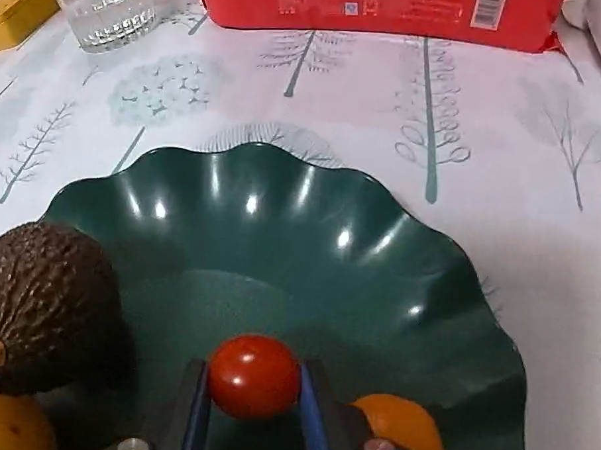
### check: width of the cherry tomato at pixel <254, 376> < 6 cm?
Yes.

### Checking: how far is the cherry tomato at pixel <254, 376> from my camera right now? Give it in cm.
Roughly 10.9 cm.

